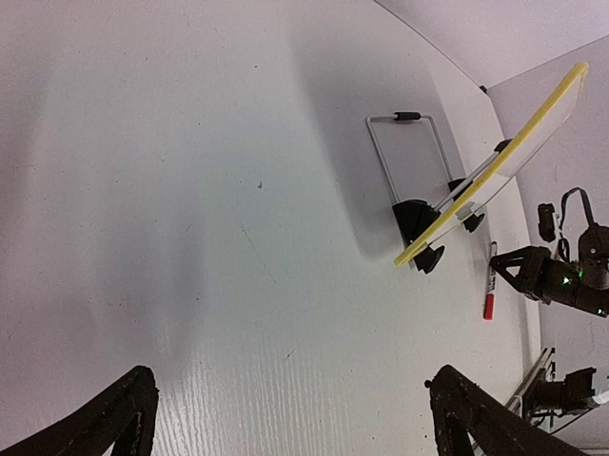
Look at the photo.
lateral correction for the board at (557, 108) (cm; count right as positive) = +16
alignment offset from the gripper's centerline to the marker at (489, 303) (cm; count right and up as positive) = +28, -20
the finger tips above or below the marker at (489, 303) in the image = below
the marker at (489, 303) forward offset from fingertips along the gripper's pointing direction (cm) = 26
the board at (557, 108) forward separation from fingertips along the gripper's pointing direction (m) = 0.10
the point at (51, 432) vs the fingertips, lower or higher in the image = lower
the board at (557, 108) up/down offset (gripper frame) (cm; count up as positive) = +9
